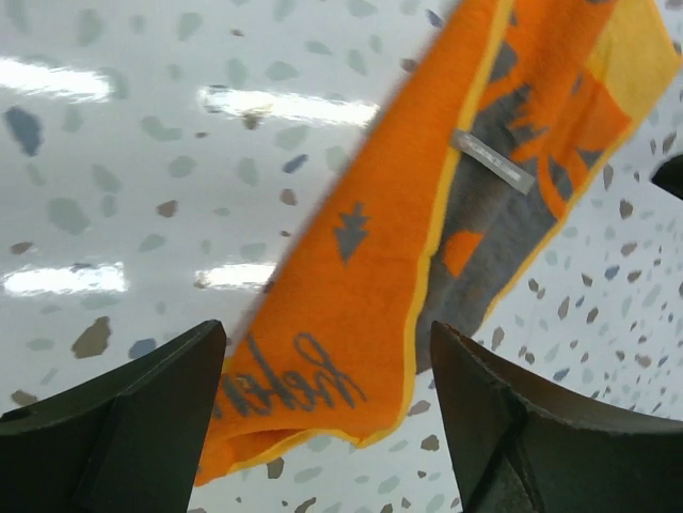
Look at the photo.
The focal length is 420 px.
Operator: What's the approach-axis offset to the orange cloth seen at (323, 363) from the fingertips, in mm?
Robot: ~47 mm
